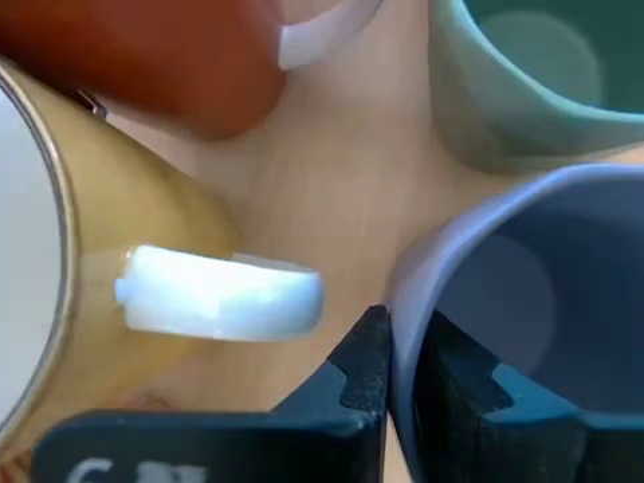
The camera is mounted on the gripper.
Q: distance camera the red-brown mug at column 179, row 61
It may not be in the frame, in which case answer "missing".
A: 4.6 inches
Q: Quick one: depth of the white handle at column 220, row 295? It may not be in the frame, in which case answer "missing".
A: 3.3 inches
